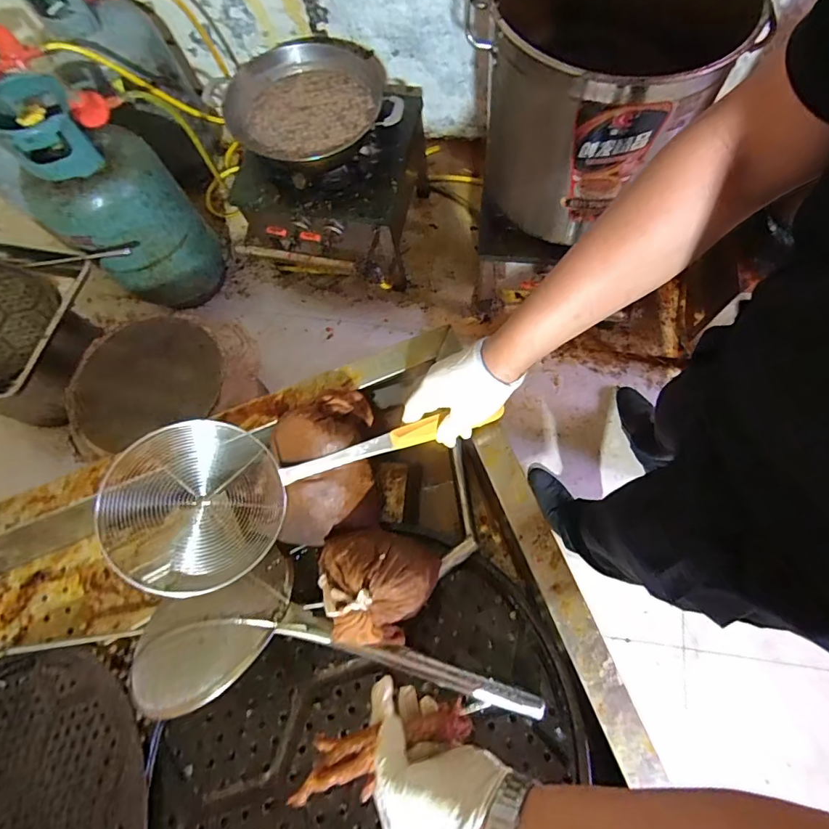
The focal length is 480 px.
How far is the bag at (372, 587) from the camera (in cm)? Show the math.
Endpoints: (317, 581), (438, 581)
True span ≈ 12.7 cm
Span in the image = 438 − 317 = 121 px
Distance = focal length × true span / span in the image = 480 × 12.7 / 121 = 50.4 cm
